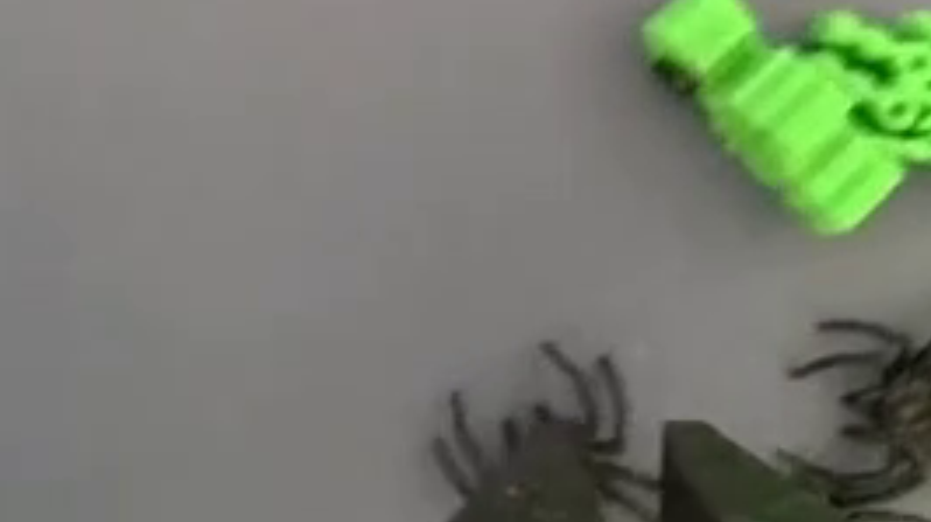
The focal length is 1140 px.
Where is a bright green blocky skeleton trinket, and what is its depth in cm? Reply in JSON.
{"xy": [855, 106], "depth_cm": 13.9}
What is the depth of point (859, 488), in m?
0.146
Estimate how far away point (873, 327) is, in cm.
14.7
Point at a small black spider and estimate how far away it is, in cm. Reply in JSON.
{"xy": [915, 404], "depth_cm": 14.7}
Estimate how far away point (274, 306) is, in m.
0.135
